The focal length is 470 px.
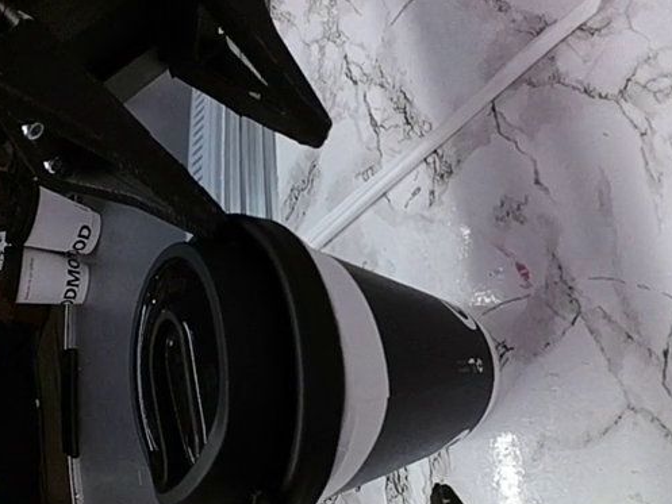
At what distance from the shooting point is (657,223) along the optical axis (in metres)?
0.144

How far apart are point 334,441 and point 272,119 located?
0.101 m

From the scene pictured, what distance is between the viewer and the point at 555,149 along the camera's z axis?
178 mm

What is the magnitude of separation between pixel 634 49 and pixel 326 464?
0.639ft

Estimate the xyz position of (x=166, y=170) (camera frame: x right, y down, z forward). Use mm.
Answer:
(-41, -20, 107)

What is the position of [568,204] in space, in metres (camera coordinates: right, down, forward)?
(0.093, -0.020, 0.171)

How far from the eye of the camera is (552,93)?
7.18 inches

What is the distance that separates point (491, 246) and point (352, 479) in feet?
0.408

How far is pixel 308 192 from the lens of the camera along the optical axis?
284 mm

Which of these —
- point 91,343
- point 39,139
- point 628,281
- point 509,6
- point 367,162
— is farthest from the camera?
point 91,343

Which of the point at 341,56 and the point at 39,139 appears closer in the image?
the point at 39,139

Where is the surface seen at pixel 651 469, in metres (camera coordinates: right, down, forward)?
(0.113, 0.076, 0.127)

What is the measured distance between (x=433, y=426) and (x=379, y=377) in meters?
0.036

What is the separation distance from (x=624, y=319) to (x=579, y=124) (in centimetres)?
8.2

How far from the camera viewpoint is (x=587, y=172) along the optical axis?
167 millimetres

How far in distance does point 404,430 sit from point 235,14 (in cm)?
12.1

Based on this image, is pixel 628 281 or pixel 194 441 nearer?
pixel 194 441

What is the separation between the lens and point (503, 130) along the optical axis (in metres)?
0.197

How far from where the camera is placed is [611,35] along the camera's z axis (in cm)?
16.5

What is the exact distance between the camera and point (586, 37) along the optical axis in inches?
6.82

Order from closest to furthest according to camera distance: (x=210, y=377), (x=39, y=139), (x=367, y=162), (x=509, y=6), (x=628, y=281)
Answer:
(x=210, y=377), (x=39, y=139), (x=628, y=281), (x=509, y=6), (x=367, y=162)

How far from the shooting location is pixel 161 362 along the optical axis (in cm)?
11.7

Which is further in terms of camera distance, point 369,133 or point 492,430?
point 369,133
